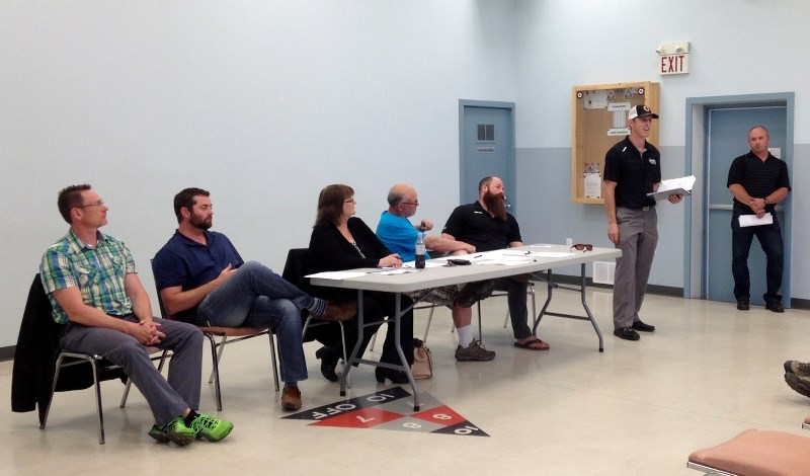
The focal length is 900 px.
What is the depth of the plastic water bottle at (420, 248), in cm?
501.2
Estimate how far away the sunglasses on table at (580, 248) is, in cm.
592.8
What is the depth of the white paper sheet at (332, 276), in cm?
473.0
